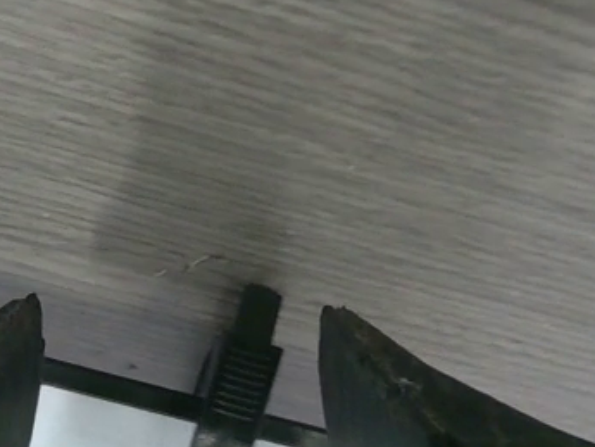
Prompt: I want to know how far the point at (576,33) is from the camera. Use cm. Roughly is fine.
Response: About 13cm.

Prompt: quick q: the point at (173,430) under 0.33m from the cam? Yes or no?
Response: Yes.

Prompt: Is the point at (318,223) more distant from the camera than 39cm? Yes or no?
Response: No.

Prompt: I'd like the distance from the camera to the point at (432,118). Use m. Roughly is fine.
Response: About 0.14m.

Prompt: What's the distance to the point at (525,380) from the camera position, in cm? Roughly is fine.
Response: About 20cm.

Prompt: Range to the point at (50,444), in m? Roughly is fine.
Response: About 0.16m.

